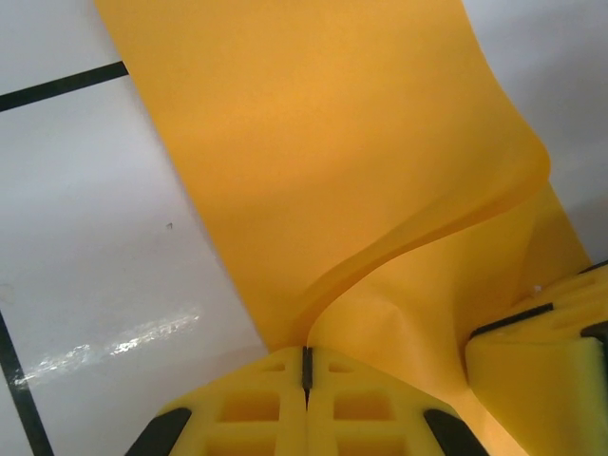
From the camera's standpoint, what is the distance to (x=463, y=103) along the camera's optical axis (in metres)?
0.109

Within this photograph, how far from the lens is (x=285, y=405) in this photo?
6.5 centimetres

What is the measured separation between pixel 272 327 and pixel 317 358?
0.016 metres

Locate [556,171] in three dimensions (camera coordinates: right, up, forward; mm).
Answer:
(76, 18, 111)

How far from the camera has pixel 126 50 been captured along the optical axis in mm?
96

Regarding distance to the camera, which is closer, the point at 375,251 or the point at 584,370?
the point at 584,370

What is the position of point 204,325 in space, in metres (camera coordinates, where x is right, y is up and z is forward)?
(-0.024, -0.024, 0.093)

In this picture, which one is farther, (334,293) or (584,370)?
(334,293)

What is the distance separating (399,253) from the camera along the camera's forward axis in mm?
100

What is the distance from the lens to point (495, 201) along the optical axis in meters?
0.105

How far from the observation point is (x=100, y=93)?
3.72 inches

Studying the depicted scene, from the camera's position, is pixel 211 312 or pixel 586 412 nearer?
pixel 586 412

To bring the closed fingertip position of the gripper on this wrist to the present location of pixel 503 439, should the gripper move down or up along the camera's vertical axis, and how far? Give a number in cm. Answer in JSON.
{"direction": "down", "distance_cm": 2.1}

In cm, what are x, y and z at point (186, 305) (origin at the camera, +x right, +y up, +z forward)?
(-2.9, -1.9, 9.3)

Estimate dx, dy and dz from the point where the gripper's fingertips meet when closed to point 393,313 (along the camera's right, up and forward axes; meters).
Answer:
(0.022, 0.013, 0.001)

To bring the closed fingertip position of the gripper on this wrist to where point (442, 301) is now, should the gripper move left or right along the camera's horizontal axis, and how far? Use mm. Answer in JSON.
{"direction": "right", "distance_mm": 35}

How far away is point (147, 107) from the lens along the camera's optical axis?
0.314 ft

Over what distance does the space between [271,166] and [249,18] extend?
1.63 inches

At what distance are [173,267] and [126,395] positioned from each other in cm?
3.2

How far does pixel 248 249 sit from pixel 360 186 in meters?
0.034

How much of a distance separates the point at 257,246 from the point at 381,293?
0.034m

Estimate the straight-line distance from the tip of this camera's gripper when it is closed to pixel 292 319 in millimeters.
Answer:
12

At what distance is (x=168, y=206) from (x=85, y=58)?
0.044 meters

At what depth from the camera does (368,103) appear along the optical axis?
104mm

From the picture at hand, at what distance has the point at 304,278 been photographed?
96 millimetres
